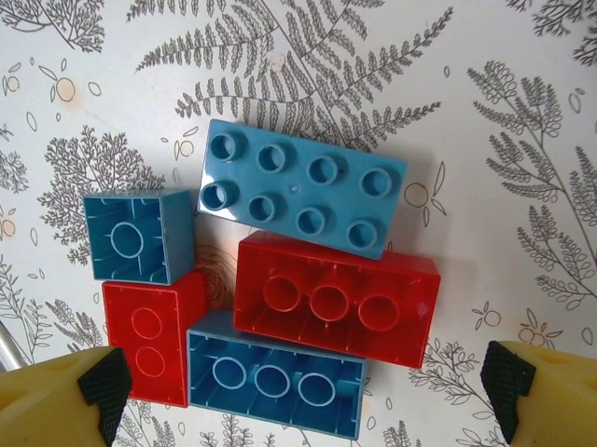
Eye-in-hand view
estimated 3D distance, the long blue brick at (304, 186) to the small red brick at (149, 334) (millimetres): 82
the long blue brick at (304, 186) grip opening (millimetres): 31
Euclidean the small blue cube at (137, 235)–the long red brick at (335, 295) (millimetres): 76
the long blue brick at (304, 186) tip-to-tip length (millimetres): 62
